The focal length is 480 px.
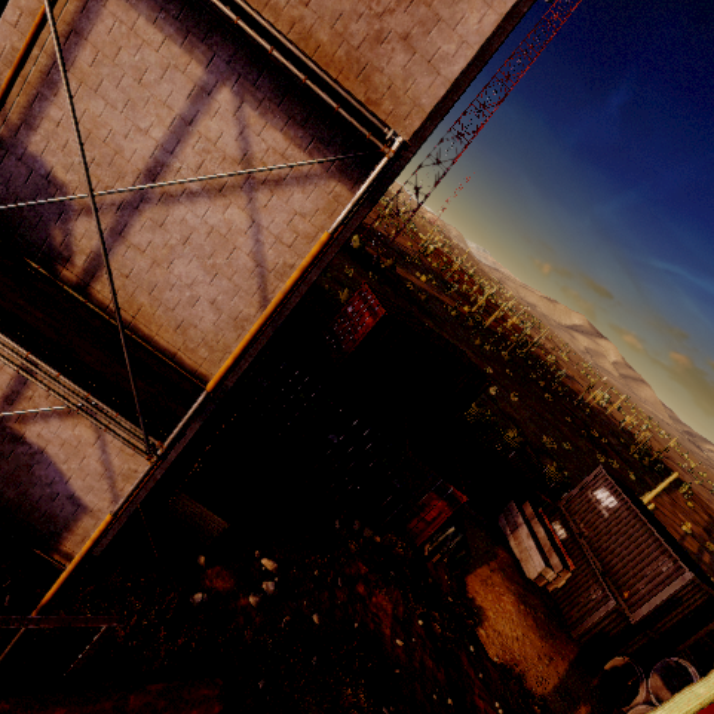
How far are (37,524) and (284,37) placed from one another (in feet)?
26.1

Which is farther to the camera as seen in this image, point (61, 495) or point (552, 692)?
point (552, 692)

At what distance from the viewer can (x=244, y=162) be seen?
5.83 meters

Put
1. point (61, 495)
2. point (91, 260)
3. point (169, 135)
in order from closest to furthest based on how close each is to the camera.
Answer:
point (169, 135), point (91, 260), point (61, 495)

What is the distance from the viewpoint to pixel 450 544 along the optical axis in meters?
15.4

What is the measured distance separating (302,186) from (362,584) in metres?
10.6

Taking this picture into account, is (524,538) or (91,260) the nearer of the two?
(91,260)

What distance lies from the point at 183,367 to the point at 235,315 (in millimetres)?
1102

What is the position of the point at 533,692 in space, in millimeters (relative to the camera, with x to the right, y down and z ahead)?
(5086, 9612, 13931)

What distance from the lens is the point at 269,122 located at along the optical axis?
5663 millimetres

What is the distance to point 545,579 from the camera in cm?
1876

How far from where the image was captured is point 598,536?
19082 millimetres

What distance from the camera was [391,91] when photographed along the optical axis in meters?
5.49

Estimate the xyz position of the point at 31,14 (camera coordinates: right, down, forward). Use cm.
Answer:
(-376, -398, 543)

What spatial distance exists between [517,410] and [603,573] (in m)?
47.4

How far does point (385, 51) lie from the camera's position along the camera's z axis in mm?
5354

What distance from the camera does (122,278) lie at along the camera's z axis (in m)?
6.38

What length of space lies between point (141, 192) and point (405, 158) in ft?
11.1

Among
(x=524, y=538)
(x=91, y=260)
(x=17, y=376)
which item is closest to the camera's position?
(x=91, y=260)

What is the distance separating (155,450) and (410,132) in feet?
15.3

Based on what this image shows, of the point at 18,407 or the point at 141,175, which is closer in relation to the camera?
the point at 141,175

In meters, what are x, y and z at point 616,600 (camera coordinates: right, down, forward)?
(9.19, 8.57, 16.95)

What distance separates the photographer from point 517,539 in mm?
20579
